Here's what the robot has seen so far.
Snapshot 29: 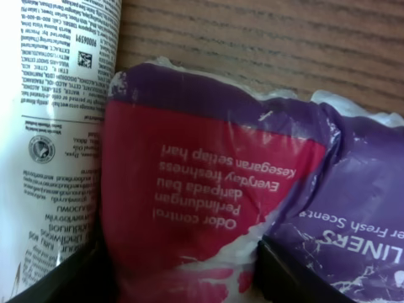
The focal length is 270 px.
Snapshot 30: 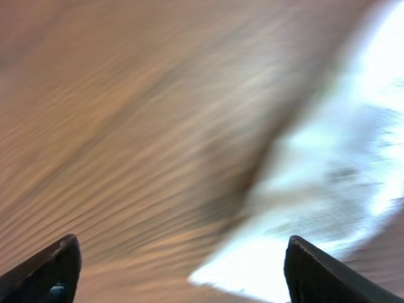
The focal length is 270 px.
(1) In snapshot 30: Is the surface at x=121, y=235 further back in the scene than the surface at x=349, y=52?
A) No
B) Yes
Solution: B)
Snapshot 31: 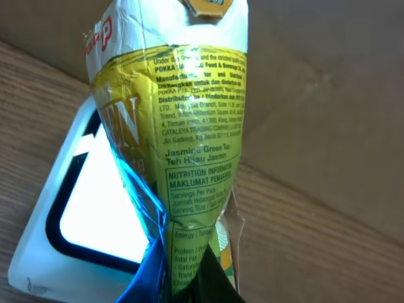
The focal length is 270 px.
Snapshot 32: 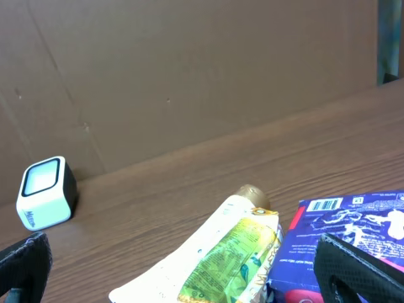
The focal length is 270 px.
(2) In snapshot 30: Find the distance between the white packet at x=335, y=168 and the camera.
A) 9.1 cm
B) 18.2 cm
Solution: B)
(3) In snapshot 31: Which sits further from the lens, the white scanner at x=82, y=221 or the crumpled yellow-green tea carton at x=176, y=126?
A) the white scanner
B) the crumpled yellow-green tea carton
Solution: A)
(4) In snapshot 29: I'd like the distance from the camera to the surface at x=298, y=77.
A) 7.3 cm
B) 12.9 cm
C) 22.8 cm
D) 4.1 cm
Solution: B)
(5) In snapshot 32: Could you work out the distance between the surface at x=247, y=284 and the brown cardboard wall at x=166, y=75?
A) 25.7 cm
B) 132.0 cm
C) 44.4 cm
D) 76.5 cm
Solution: C)
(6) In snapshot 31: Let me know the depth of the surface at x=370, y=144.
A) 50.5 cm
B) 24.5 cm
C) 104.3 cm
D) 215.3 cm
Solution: B)
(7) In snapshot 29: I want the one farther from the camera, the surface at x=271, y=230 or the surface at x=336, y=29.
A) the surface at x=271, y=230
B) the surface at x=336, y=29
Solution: B)
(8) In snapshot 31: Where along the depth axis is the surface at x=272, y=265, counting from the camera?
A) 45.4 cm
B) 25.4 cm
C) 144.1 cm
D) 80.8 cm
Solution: B)
